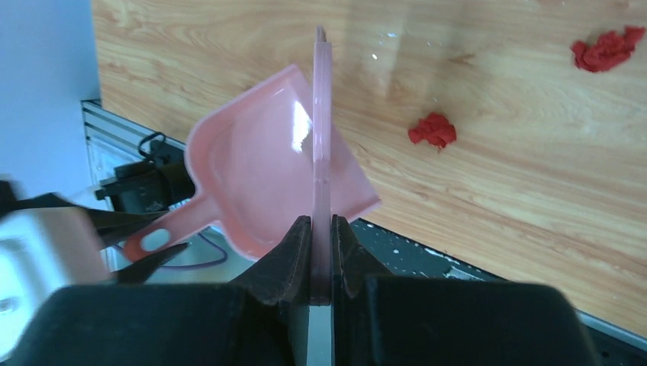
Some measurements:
Which of the spot at (509,273) and the spot at (200,21) is at the front, depth-wise?
Answer:
spot at (509,273)
Which of the spot at (88,258) and the spot at (204,202) is at the front, depth-wise?
Answer:
spot at (88,258)
Which of the spot at (507,32) and the spot at (336,251) is at the front, depth-wise?
Answer:
spot at (336,251)
How far away does the spot at (228,145) sit from the point where this was shot in centimeters? Digits only.
Answer:
27.9
Calculate the distance from the spot at (336,251) to the spot at (507,32). [centimeters] Digits only.
Answer:
28.5
Work out how far the spot at (200,21) is from the spot at (88,258). [centimeters] Digits only.
Answer:
40.0
